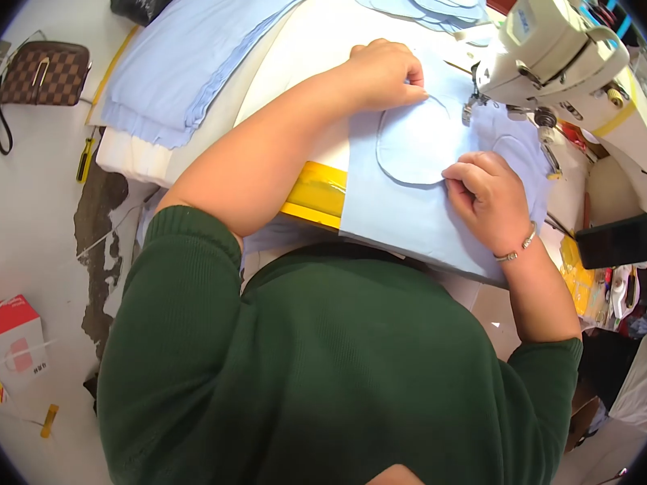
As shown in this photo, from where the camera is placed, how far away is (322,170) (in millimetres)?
273

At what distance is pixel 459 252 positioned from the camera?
265mm

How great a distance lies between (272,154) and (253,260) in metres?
0.278

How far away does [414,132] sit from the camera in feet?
0.856

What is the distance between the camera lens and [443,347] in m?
0.184

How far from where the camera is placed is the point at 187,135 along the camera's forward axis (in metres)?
0.271

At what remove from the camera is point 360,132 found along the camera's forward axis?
0.874 ft

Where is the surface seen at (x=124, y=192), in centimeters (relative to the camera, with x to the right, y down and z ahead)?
(-54.9, -13.7, 51.1)

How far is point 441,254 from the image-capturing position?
0.881ft

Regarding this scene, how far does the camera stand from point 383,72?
7.35 inches

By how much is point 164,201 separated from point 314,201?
0.160 m

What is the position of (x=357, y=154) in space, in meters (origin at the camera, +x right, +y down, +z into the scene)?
(0.038, -0.100, 0.269)

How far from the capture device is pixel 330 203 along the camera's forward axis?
0.272 meters

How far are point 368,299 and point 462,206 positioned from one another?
0.142 metres

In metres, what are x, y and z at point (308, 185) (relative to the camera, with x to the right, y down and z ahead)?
(-0.016, -0.064, 0.273)
